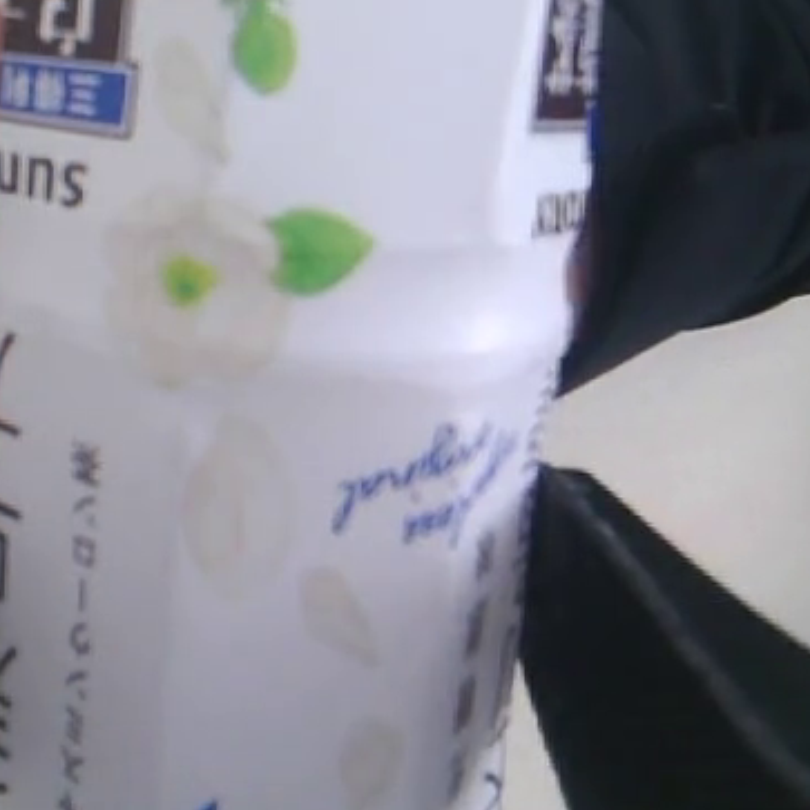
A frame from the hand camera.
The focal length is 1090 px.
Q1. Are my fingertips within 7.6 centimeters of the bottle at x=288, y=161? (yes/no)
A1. yes

